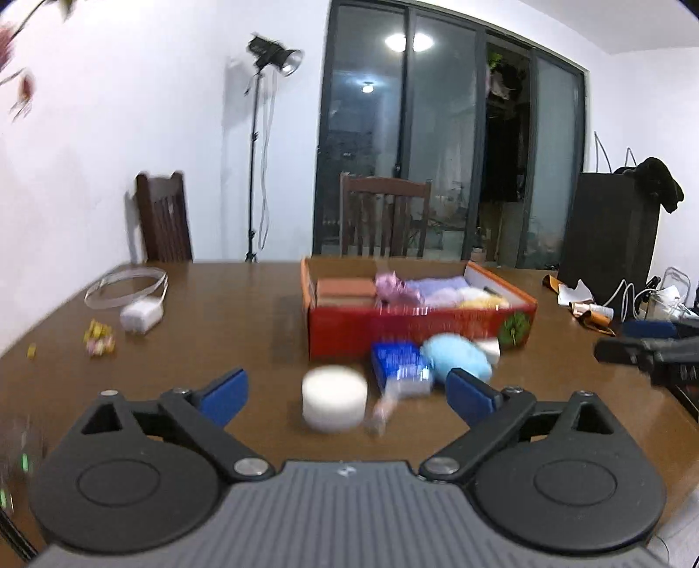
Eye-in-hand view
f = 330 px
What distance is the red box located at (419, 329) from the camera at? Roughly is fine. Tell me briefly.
393 millimetres or so.
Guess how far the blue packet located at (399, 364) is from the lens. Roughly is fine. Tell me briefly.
It's roughly 341 millimetres from the lens.
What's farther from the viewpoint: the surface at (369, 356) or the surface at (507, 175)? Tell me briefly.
Farther: the surface at (507, 175)
